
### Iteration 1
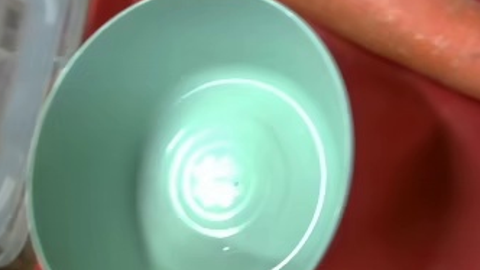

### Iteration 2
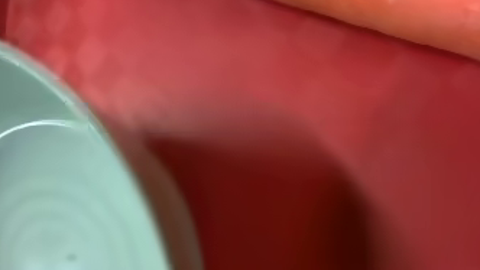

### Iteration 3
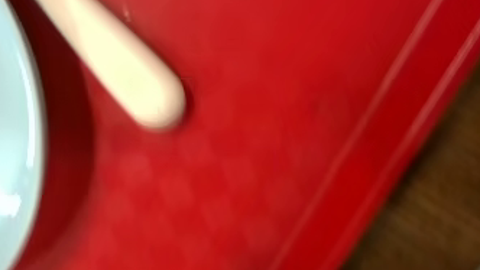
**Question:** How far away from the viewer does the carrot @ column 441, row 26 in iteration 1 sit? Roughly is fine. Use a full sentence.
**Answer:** Seen from the camera, the carrot @ column 441, row 26 in iteration 1 lies at a depth of 6 in.

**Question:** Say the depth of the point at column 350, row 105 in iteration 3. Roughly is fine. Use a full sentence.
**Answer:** Relative to the camera, the point at column 350, row 105 in iteration 3 sits at a depth of 7 in.

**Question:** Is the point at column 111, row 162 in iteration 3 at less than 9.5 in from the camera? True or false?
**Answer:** True

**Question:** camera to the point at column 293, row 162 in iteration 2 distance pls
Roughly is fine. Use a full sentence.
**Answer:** From where the picture was taken, the point at column 293, row 162 in iteration 2 is about 5 in away.

